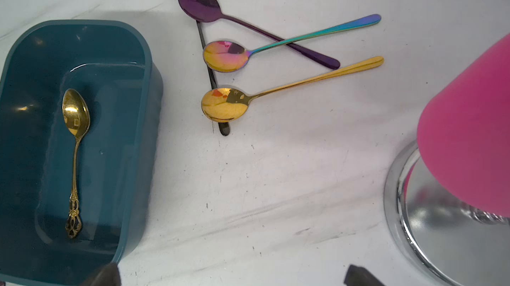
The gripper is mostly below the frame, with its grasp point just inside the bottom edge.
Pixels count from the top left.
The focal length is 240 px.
Depth aside, aligning with the purple spoon near (x=199, y=5) needs a move of 0.041 m to the left and 0.100 m up.
The gripper is lined up with the iridescent spoon near (x=225, y=54) once it moves 0.009 m to the left and 0.051 m up.
The photo places the purple spoon near (x=199, y=5) at a depth of 0.291 m.
